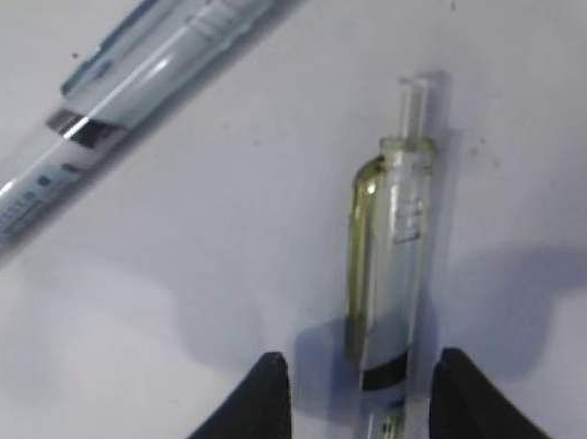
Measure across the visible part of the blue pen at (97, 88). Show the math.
True size ≈ 1.5 cm
Edge pixels: (77, 66), (133, 127)
Size in the image = sqrt((133 - 77)^2 + (127 - 66)^2) = 83 px
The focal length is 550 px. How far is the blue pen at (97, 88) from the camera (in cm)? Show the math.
Distance from the camera = focal length * true size / size in the image = 550 * 1.5 / 83 = 9.9 cm
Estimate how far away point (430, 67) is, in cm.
10.7
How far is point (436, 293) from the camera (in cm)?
12.0
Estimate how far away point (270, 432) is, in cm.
9.4
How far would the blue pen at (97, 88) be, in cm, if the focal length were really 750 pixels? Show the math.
Distance from the camera = focal length * true size / size in the image = 750 * 1.5 / 83 = 13.6 cm
